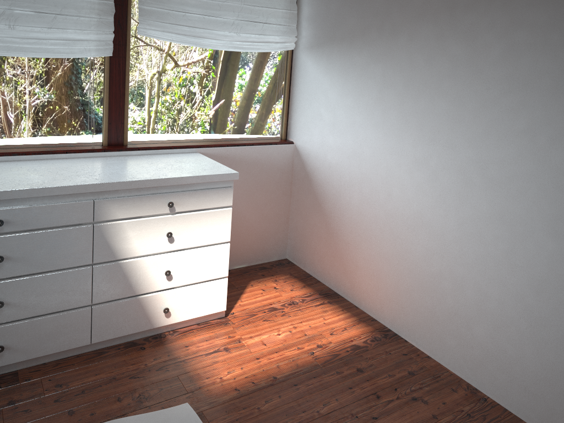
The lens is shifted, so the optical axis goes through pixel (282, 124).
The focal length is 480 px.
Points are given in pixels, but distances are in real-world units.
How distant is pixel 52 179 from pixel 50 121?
629 mm

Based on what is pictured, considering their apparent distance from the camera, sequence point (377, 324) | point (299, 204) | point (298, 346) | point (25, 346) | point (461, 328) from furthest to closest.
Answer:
point (299, 204) → point (377, 324) → point (298, 346) → point (461, 328) → point (25, 346)

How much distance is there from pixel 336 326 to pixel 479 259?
0.97m

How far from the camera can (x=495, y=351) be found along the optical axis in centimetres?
227

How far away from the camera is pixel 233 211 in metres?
3.42

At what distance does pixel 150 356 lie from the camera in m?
2.42

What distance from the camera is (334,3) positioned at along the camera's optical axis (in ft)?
10.6

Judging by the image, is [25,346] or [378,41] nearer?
[25,346]

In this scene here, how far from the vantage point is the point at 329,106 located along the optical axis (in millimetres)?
3285

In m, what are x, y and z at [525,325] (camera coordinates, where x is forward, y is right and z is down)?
(2.15, 1.09, 0.90)

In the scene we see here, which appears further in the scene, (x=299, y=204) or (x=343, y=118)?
(x=299, y=204)

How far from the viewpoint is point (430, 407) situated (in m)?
2.20

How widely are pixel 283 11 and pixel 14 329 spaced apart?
2.48 meters

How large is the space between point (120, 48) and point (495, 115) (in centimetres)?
215

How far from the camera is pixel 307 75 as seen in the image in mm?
3498

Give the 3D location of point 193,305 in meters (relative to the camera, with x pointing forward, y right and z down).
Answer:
(2.68, -0.49, 1.01)

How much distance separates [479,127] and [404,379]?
1300mm

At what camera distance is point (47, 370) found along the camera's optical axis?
2.26 m

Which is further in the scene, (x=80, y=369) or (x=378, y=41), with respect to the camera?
(x=378, y=41)

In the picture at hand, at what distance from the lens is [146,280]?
2.50m

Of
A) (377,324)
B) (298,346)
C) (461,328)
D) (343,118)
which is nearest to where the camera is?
(461,328)

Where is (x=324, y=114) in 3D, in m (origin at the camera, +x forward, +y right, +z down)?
(3.33, 0.30, -0.07)

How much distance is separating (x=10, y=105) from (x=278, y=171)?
180 cm
